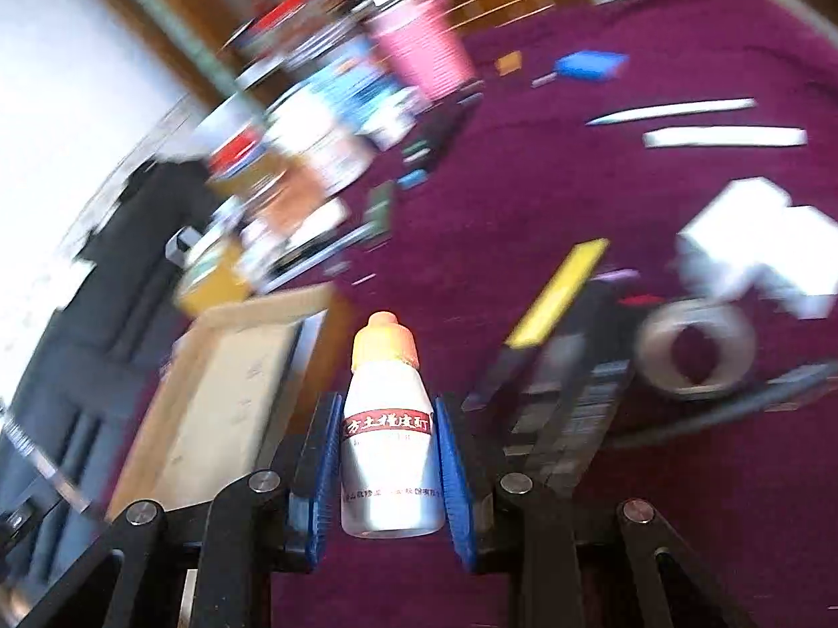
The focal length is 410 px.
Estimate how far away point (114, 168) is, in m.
1.38
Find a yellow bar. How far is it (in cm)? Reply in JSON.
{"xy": [558, 290], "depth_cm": 24.1}
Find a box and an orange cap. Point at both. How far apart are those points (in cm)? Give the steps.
Box: pixel (230, 397), depth ≈ 36.2 cm
Orange cap: pixel (385, 345), depth ≈ 12.4 cm
Offset across the image ≈ 16.6 cm
Depth offset = 36.2 - 12.4 = 23.8 cm
Distance = √(offset across the image² + depth offset²) = √(16.6² + 23.8²) = 29.0 cm
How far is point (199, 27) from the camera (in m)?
1.20
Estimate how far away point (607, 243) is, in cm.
24.2
